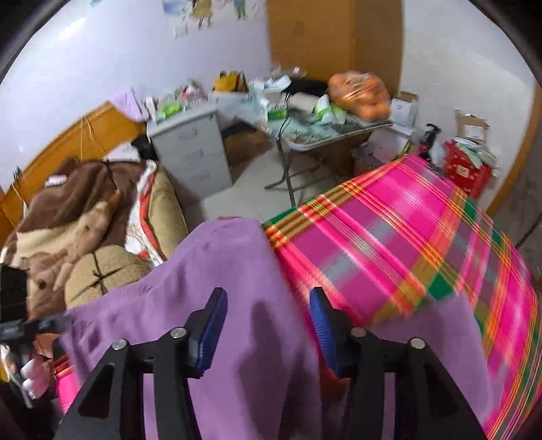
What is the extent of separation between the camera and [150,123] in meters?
0.929

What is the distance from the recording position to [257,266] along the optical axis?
6.75 inches

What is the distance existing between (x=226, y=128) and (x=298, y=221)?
1.342 metres

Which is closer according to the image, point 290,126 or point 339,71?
point 290,126

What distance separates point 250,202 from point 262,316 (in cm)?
115.8

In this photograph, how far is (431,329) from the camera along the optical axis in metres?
0.129

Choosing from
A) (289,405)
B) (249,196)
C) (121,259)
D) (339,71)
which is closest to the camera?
(289,405)

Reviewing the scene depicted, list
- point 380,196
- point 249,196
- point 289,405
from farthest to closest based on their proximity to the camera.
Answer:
1. point 249,196
2. point 380,196
3. point 289,405

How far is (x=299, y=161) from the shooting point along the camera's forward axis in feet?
4.868

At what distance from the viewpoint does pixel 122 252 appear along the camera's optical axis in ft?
1.599

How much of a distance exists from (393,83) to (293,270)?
4.985ft

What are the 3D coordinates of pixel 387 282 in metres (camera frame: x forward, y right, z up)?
(0.180, 0.118, -0.044)

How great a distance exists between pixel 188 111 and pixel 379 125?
0.995 metres

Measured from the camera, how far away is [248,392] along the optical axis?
10.6 centimetres

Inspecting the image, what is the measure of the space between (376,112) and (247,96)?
0.690 m

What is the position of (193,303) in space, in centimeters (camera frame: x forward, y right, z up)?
(15.8, -6.2, -5.4)

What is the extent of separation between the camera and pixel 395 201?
0.245 m

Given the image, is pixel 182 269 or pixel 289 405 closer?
pixel 289 405

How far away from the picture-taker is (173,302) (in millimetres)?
158

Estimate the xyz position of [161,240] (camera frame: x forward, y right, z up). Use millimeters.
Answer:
(636, -359, -9)

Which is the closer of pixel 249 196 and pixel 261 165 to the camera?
pixel 249 196

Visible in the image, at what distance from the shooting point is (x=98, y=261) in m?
0.429

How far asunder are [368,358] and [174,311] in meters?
0.149
